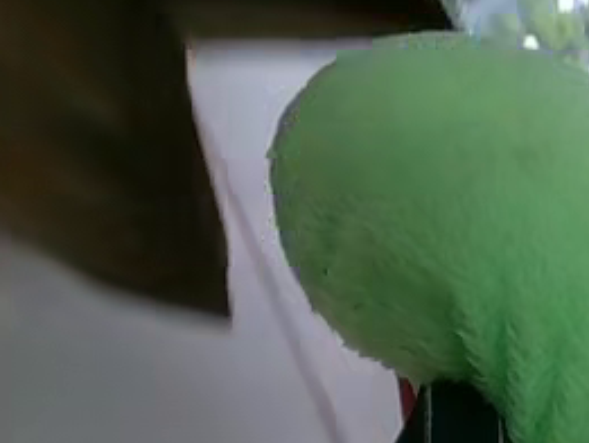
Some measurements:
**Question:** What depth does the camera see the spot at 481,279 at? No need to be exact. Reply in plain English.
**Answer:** The spot at 481,279 lies at roughly 8 cm from the camera.

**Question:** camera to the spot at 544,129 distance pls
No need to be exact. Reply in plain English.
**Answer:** The distance from the camera to the spot at 544,129 is 9 cm.

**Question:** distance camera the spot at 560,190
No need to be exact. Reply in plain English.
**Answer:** The z-distance from the camera to the spot at 560,190 is 8 cm.

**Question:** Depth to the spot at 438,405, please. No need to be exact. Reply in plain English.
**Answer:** The z-distance from the camera to the spot at 438,405 is 7 cm.

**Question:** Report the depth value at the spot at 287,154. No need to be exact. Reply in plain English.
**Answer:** The spot at 287,154 sits 10 cm from the camera.

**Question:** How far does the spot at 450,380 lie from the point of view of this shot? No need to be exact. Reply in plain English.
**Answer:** Measured from the camera, the spot at 450,380 is 8 cm away.

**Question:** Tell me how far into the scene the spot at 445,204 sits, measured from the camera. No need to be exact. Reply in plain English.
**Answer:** From where the picture was taken, the spot at 445,204 is about 8 cm away.

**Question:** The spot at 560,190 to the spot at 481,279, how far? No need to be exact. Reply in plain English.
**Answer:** From the spot at 560,190 to the spot at 481,279 it is 1 cm.

